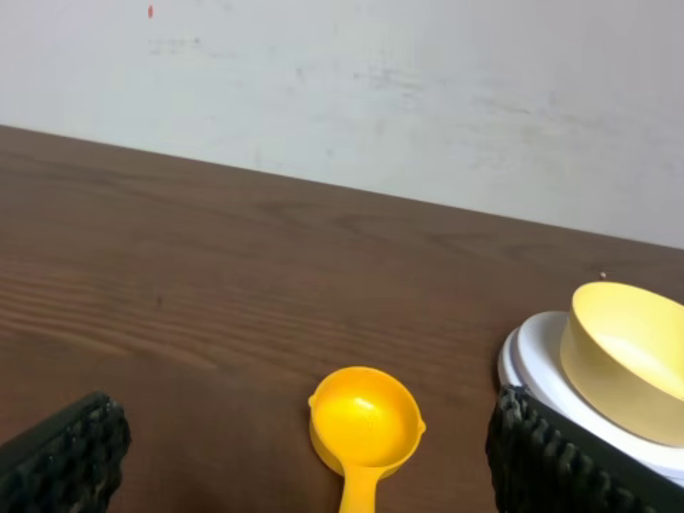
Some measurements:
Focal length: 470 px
### Want the pale yellow bowl @ (667, 375) farther from the image centre? Push it from which side, left or right? Format: JSON
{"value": "left"}

### Splitting the image down the middle, would the right piece hold more or less of the pale yellow bowl @ (667, 375) than the left piece? Format: JSON
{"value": "more"}

